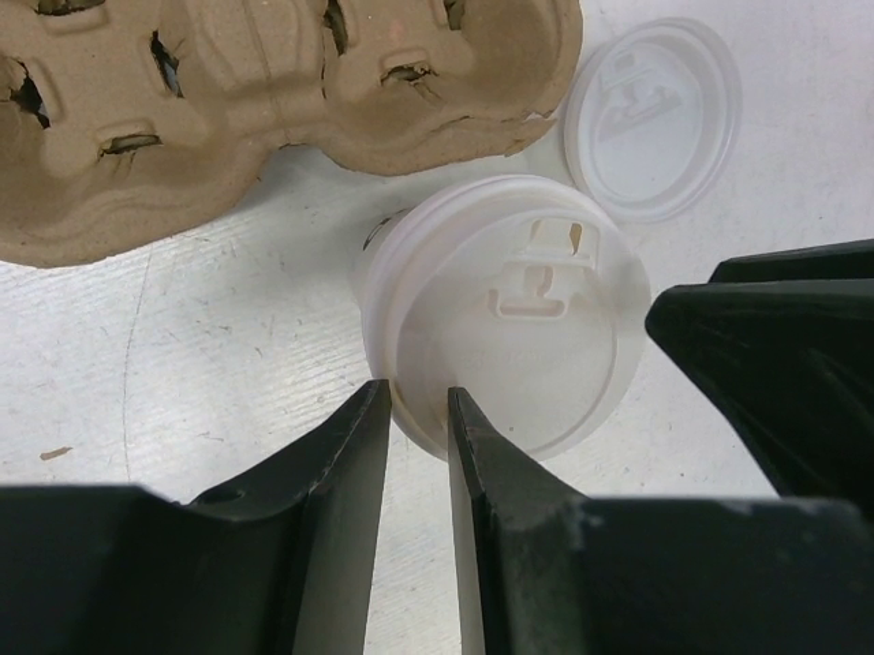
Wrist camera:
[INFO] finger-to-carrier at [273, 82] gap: 10.5 centimetres
